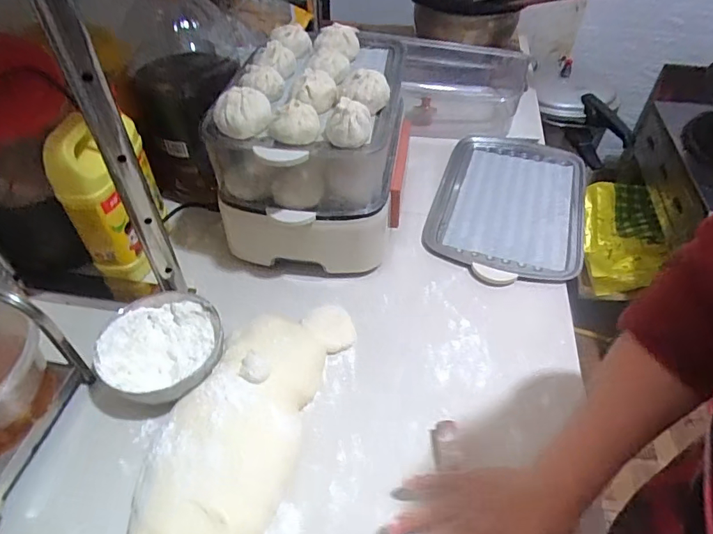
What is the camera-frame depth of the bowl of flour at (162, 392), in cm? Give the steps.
Opposite edges: (95, 347), (223, 347)
Actual size across the line of sight ≈ 15.3 cm
Size in pixels = 223 − 95 = 128 px
Focal length ≈ 470 px
Distance = focal length × actual size / size in pixels = 470 × 15.3 / 128 = 56.2 cm
